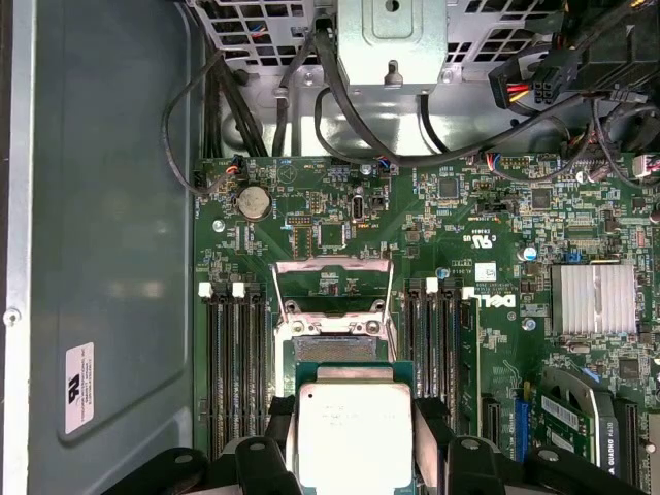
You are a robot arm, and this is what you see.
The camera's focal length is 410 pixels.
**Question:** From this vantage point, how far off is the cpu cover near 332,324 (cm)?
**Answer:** 25.0

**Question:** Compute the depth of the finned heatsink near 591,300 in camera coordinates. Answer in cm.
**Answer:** 24.2

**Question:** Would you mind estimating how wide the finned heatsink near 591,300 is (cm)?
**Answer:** 4.6

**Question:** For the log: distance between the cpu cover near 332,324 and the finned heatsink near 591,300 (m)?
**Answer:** 0.156

